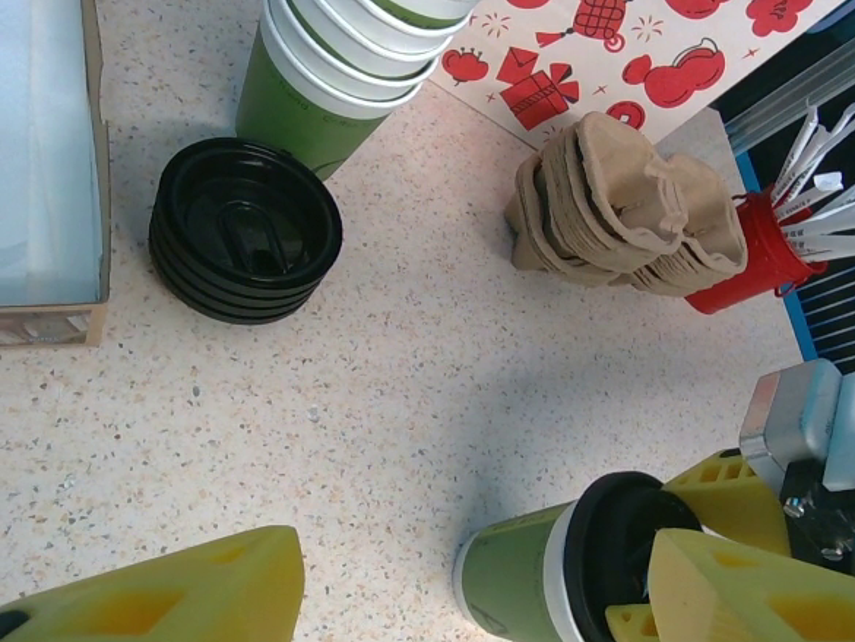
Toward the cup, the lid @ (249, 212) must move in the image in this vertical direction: up.
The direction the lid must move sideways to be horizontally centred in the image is right.
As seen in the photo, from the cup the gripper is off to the right.
